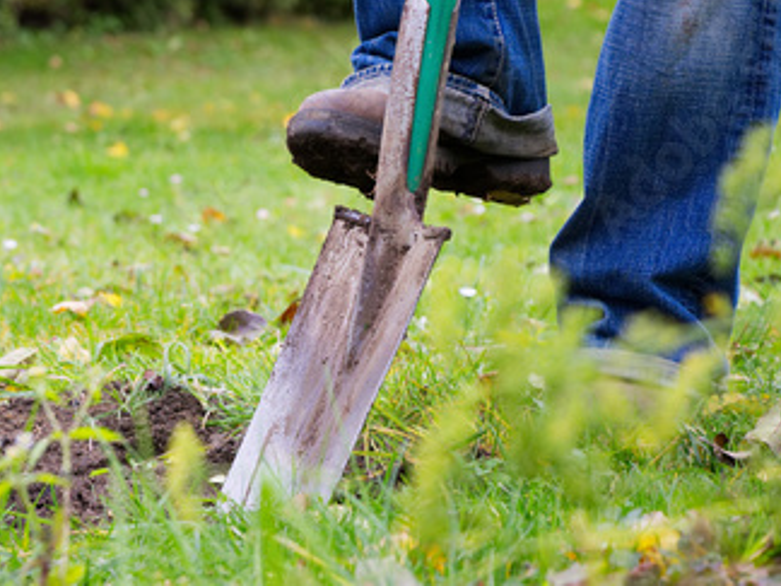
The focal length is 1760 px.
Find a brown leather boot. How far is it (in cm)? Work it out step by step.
Position in the image: (357, 148)
Endpoints: (290, 124), (548, 189)
Size in pixels = sqrt((548 - 290)^2 + (189 - 124)^2) = 266 px
Physical size ≈ 28.3 cm
Distance from the camera = focal length * physical size / size in pixels = 1760 * 28.3 / 266 = 187.2 cm
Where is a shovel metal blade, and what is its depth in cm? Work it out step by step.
Position in the image: (326, 367)
Endpoints: (249, 507), (420, 225)
Size in pixels = sqrt((420 - 249)^2 + (507 - 225)^2) = 330 px
Physical size ≈ 32.3 cm
Distance from the camera = focal length * physical size / size in pixels = 1760 * 32.3 / 330 = 172.3 cm
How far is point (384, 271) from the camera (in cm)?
175.7
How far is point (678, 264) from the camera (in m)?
1.850
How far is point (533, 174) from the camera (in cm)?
198.6
